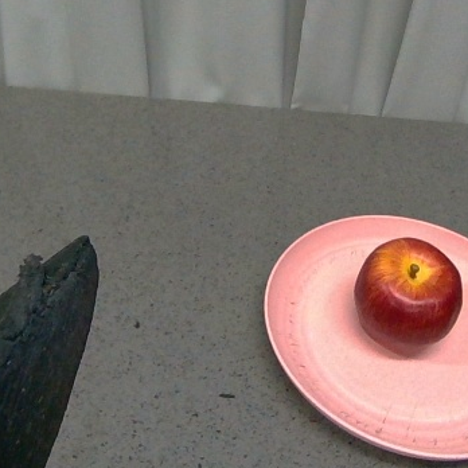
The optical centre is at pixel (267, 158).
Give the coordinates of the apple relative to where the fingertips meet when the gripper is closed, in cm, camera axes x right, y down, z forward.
[9.2, 7.2, 28.4]
